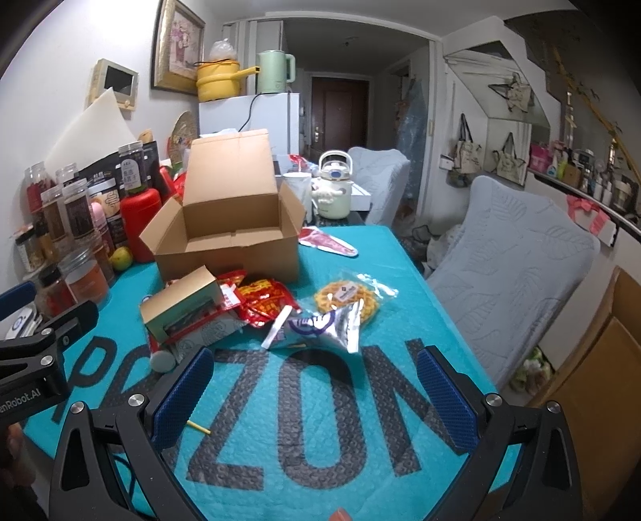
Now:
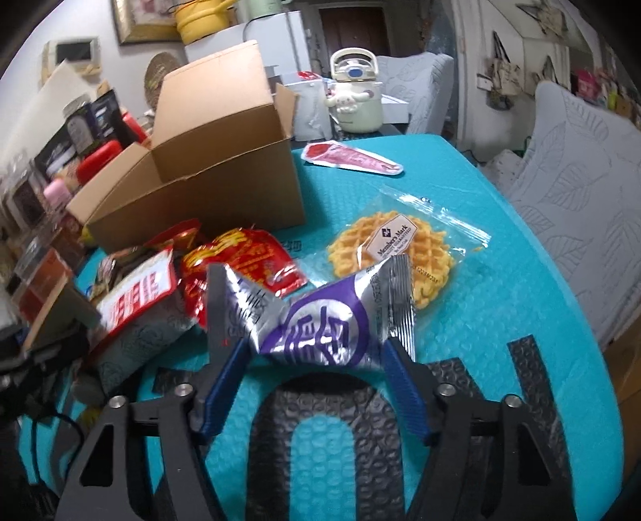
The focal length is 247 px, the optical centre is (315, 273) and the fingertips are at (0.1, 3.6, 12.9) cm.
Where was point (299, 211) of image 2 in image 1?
[296, 274]
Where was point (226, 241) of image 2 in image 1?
[261, 285]
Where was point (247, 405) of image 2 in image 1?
[275, 364]
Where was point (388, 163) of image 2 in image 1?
[349, 248]
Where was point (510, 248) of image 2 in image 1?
[413, 298]
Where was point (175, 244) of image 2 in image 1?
[232, 281]
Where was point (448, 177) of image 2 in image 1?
[386, 259]
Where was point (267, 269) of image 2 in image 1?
[281, 302]
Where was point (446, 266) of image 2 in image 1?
[373, 305]
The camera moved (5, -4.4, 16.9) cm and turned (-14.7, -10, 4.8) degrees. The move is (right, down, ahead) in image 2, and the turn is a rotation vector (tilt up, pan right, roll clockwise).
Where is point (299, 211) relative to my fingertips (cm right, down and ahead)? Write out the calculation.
In image 1: (296, 274)
Lens distortion: small
Without the rotation = (296, 274) rotated by (14.7, 10, -4.8) degrees = (337, 209)
Parallax in x = 337 − 299 = 38 px
Pixels from centre = 337 − 315 = 22 px
Depth = (focal length × move right − pixels from centre × move ahead) / parallax = (247 × 5 − 22 × 16.9) / 38 = (1235 − 371.8) / 38 = 863.2 / 38 = 22.7 cm
Right of the camera ≈ -1.4 cm
Down from the camera ≈ -5.9 cm
Offset = (right, down, depth) − fingertips = (-1.4, -5.9, 22.7) − (0.1, 3.6, 12.9) = (-1.5, -9.5, 9.8) cm
Between the fingers? no
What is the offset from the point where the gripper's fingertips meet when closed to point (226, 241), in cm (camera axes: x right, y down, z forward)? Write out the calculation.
In image 1: (261, 285)
Lens distortion: small
Without the rotation = (261, 285) rotated by (14.7, 10, -4.8) degrees = (303, 224)
Parallax in x = 303 − 226 = 77 px
Pixels from centre = 303 − 315 = -12 px
Depth = (focal length × move right − pixels from centre × move ahead) / parallax = (247 × 5 − (-12) × 16.9) / 77 = (1235 − (-202.8)) / 77 = 1437.8 / 77 = 18.7 cm
Right of the camera ≈ -7.0 cm
Down from the camera ≈ -2.6 cm
Offset = (right, down, depth) − fingertips = (-7.0, -2.6, 18.7) − (0.1, 3.6, 12.9) = (-7.1, -6.2, 5.8) cm
Between the fingers? no
